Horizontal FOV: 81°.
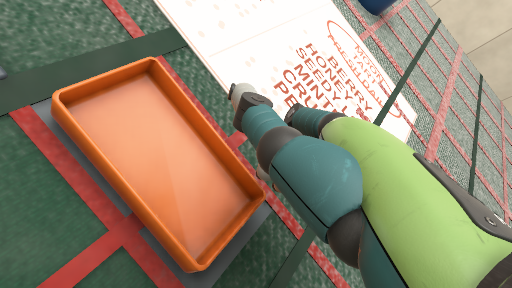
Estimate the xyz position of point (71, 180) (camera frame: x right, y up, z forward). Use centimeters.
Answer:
(-11.4, -2.3, 18.6)

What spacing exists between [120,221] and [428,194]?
17.6 centimetres

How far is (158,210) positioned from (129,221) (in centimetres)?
1.9

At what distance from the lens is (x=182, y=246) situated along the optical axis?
18.3 centimetres

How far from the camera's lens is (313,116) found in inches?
6.10

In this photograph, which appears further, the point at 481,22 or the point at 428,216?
the point at 481,22

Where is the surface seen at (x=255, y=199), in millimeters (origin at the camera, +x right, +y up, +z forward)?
(0, -44, 242)

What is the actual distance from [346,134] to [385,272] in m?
0.056

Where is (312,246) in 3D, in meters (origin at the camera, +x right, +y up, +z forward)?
(0.051, -0.093, 0.274)

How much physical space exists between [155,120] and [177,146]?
0.026 meters

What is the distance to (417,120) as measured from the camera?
0.529 m

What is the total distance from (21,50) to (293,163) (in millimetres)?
207

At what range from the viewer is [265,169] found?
125 millimetres

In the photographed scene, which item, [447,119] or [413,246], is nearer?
[413,246]

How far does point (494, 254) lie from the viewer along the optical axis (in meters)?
0.068

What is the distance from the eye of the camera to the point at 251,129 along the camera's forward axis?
13.7cm

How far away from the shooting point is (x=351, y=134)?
0.117 m

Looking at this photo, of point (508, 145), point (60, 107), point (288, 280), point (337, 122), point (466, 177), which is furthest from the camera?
point (508, 145)

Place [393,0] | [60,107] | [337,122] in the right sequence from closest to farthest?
[337,122] < [60,107] < [393,0]

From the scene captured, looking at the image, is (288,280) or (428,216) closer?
(428,216)

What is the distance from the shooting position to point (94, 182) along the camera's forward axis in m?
0.193

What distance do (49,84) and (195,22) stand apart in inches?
6.00

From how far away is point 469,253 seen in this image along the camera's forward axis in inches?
2.68
